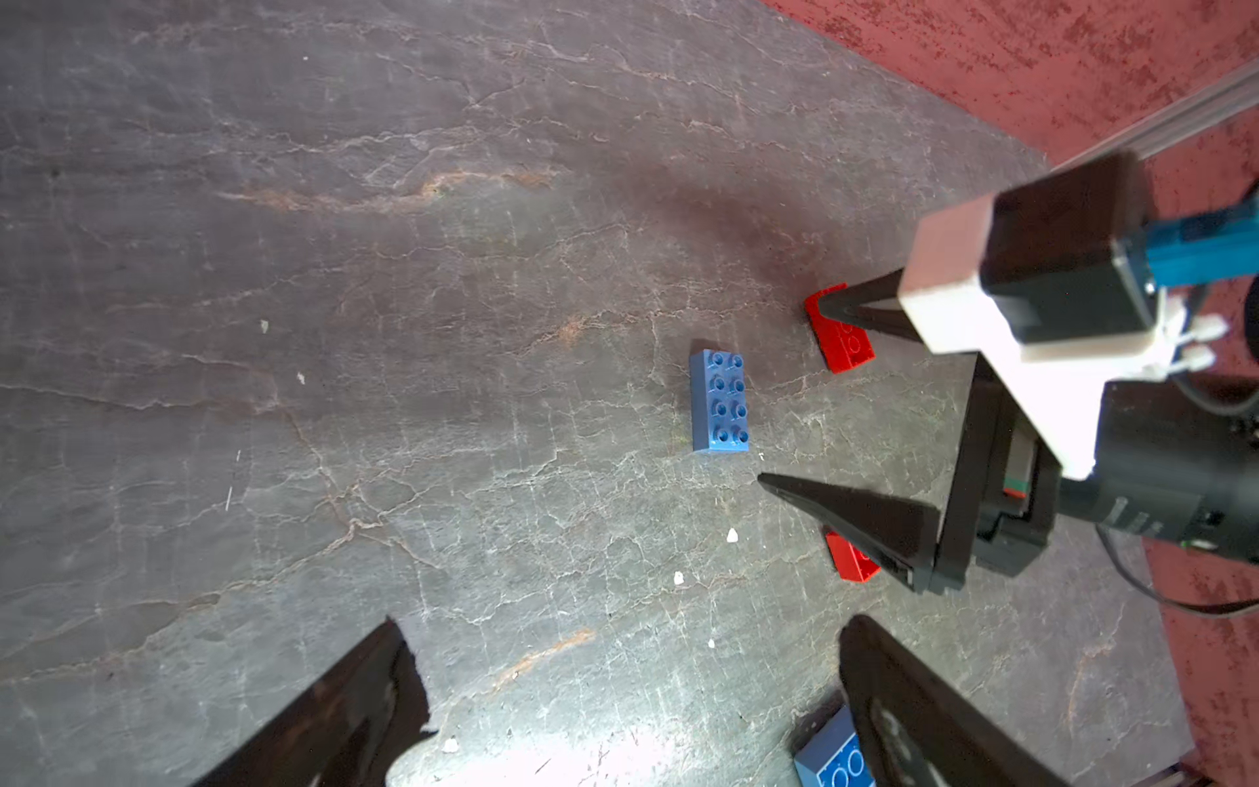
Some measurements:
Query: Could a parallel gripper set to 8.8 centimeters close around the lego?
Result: Yes.
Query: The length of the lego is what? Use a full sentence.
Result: Measured along its longest side, the lego is about 6 centimeters.
